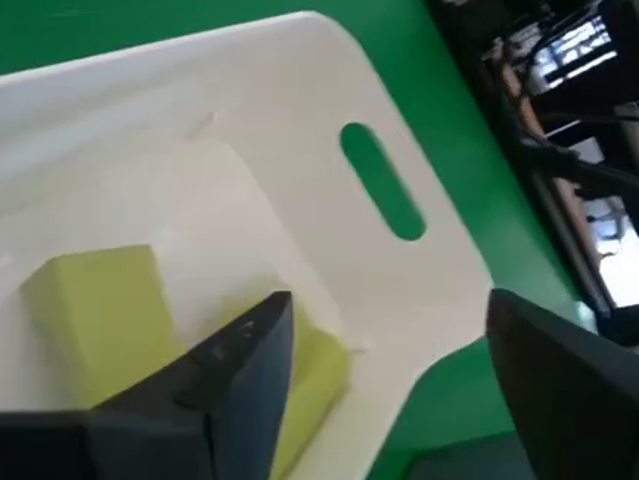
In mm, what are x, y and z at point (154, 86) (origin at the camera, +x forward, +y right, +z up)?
(130, -44, 41)

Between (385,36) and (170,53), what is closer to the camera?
(170,53)

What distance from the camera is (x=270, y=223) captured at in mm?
218

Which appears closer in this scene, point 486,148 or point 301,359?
point 301,359

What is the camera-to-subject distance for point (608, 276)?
0.529 m

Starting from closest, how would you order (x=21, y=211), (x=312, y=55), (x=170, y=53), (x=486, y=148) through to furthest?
(x=170, y=53) → (x=21, y=211) → (x=312, y=55) → (x=486, y=148)

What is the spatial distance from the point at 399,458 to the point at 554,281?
0.317m

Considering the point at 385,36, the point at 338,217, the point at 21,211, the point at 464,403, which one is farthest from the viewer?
the point at 385,36

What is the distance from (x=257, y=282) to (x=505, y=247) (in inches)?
11.39

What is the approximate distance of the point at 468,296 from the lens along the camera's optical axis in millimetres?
201

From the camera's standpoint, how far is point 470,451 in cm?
23.7

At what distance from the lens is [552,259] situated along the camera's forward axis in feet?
1.631

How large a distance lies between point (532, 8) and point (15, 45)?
0.426 m

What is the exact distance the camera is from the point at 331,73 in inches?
7.29

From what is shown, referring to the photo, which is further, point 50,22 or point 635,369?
point 50,22

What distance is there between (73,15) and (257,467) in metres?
0.194

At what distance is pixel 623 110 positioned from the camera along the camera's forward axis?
0.758 m

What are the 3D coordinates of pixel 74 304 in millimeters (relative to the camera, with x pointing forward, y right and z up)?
(133, -67, -18)

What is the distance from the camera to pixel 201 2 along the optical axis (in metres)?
0.249

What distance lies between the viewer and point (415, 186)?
204 mm

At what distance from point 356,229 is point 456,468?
0.417ft

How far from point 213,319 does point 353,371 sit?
6.3cm

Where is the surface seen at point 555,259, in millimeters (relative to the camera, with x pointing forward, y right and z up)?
(504, 256, -21)
